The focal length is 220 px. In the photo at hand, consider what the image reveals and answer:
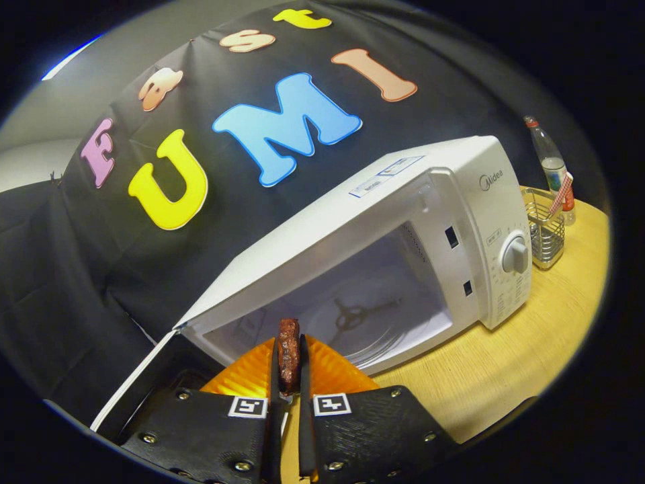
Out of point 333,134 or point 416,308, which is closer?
point 416,308

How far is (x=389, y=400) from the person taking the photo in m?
0.057

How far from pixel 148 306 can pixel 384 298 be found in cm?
79.3

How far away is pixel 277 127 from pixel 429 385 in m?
0.678

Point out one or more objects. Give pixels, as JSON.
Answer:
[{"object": "white microwave", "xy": [391, 222]}, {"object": "wooden table", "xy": [498, 376]}, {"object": "bottle", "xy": [549, 165]}, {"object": "wire basket", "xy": [545, 232]}]

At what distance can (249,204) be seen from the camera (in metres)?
0.566

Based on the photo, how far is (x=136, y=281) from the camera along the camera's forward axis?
0.567m

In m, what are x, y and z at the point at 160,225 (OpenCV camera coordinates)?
(-0.503, -0.067, 0.556)

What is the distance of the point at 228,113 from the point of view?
1.594 ft

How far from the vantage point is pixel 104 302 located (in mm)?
499

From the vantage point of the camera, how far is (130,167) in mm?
503

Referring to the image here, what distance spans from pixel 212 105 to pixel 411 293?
29.05 inches

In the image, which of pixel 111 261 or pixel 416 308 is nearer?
pixel 416 308

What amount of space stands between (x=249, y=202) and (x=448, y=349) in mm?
575

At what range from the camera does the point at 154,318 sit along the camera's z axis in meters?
0.597

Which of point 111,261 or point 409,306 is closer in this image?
point 409,306

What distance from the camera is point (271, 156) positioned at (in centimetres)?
53.5

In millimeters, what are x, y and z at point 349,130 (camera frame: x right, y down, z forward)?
(84, -340, 518)
